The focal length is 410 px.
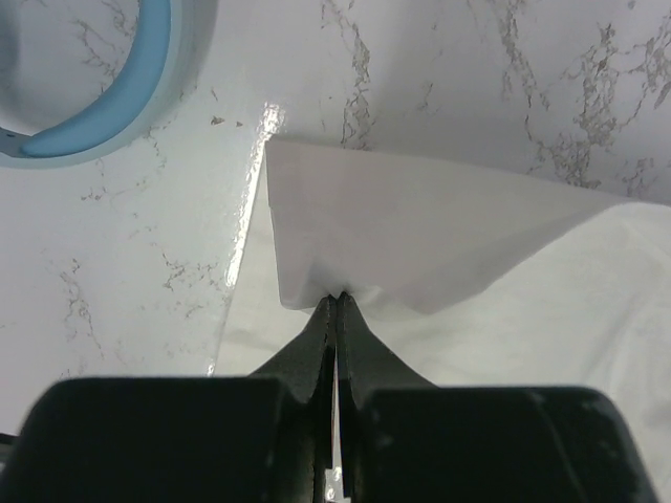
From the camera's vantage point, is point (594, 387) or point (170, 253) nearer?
point (170, 253)

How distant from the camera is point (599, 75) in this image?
26.5 cm

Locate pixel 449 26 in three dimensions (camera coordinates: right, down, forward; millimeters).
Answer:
(67, -141, 253)

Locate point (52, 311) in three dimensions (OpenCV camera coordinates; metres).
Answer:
(-0.231, 0.047, 0.325)

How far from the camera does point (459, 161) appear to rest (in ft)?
0.932

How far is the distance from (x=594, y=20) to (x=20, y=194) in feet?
1.317

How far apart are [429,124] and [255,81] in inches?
4.63

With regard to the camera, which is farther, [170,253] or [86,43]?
[170,253]

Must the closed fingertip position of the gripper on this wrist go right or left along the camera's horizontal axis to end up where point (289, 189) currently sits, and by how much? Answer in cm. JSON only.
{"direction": "left", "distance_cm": 3.5}

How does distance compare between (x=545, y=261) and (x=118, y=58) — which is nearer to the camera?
(x=118, y=58)

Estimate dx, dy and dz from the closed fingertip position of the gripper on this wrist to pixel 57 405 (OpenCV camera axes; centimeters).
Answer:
(-2.2, -0.6, -11.5)

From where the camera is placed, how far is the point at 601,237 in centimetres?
30.6

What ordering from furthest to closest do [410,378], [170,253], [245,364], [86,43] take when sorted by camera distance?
[245,364]
[170,253]
[86,43]
[410,378]

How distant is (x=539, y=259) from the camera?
31.2 centimetres

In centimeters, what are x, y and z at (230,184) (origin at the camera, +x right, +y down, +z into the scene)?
(-7.8, -4.8, 28.9)

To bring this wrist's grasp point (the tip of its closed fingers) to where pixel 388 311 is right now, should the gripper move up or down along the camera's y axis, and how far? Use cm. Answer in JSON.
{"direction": "down", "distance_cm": 3.0}

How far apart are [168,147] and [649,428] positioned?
474mm

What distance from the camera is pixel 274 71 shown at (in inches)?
10.30

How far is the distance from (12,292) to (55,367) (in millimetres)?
73

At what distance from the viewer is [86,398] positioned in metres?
0.033

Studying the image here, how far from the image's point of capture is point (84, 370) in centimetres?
34.6

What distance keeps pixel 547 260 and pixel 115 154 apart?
1.060 ft

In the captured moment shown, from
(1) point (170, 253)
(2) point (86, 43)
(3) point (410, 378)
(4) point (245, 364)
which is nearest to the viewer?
(3) point (410, 378)

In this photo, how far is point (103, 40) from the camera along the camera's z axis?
25.4 centimetres

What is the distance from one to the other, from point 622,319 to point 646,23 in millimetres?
215

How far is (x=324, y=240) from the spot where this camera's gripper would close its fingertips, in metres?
0.171

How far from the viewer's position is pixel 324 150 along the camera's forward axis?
282mm
